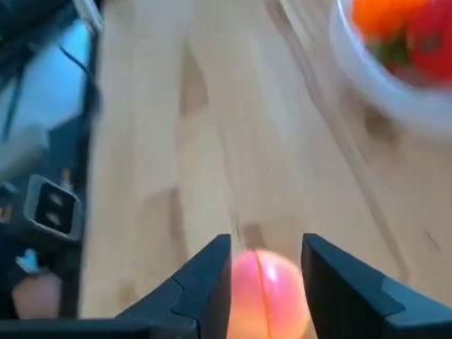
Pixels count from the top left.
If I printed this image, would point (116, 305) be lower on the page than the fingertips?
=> yes
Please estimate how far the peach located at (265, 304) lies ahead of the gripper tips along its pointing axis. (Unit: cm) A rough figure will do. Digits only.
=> 4
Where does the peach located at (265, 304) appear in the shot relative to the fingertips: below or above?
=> below
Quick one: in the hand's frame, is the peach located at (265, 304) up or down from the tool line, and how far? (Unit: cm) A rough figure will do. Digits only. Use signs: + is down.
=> 5
